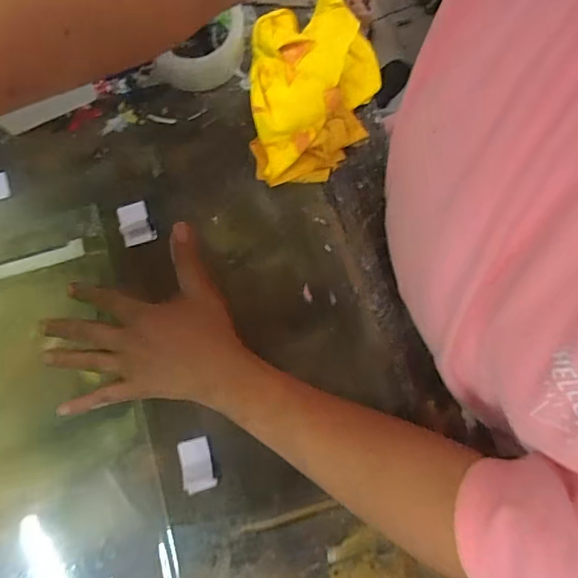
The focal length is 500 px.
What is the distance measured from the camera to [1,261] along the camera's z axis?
46.8 cm

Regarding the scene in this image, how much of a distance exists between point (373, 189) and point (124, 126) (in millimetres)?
259

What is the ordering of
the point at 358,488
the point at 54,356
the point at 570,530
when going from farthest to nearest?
1. the point at 54,356
2. the point at 358,488
3. the point at 570,530

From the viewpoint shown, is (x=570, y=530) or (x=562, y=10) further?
(x=570, y=530)

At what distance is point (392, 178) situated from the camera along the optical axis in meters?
0.42

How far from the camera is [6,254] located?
469mm

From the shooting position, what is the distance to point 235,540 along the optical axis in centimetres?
46.5

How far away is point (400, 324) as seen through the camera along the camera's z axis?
0.49 meters

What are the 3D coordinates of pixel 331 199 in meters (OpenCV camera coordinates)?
(0.041, -0.092, 0.492)

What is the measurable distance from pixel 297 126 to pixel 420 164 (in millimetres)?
151

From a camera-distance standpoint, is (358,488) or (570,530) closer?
(570,530)

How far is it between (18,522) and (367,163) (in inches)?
18.35

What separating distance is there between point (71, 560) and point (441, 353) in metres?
0.37

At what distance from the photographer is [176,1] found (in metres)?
0.23

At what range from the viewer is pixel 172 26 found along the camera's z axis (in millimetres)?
244

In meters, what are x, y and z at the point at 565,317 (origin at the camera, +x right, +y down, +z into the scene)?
(0.136, 0.012, 0.257)

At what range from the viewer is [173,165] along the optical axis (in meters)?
0.49

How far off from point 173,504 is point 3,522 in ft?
0.51

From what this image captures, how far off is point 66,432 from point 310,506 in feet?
0.78

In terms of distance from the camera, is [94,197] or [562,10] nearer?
[562,10]

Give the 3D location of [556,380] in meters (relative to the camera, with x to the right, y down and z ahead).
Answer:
(0.134, 0.044, 0.266)

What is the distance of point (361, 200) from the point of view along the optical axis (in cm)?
49.5

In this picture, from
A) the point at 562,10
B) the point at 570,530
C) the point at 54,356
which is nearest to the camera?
the point at 562,10
